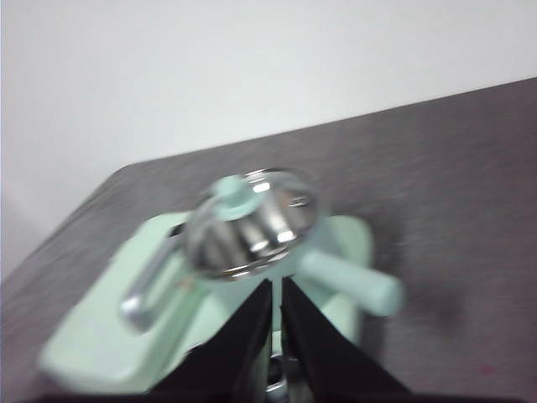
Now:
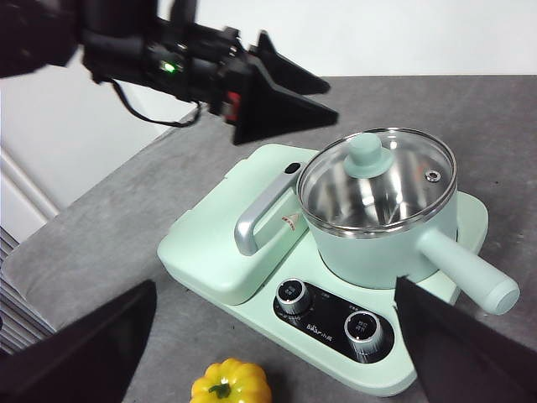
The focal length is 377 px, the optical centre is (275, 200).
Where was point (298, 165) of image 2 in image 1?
[180, 226]
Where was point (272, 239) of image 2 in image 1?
[169, 309]
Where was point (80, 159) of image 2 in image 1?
out of view
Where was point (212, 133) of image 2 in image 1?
[103, 223]
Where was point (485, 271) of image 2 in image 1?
[364, 274]
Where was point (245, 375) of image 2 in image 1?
out of view
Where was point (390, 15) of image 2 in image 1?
[251, 83]
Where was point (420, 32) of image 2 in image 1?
[280, 93]
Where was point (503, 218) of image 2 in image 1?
[384, 232]
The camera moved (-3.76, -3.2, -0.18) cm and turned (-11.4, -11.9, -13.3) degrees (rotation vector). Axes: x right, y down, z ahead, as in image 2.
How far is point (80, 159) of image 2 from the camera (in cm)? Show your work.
Same point in image 1: out of view, so can't triangulate
Depth by eye ≈ 134.2 cm
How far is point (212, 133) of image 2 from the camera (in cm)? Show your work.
Same point in image 1: (103, 223)
Lens distortion: small
With the camera's turn undone = (103, 223) rotated by (11.4, 11.9, 13.3) degrees = (196, 119)
Shift in x = 196 − 212 = -16 px
Pixels from centre = 196 − 275 = -79 px
Depth = (focal length × move right − pixels from centre × move ahead) ÷ shift = (377 × (-3.76) − (-79) × (-0.18)) ÷ (-16) = (-1417.52 − 14.22) ÷ (-16) = -1431.74 ÷ (-16) = 89.5 cm
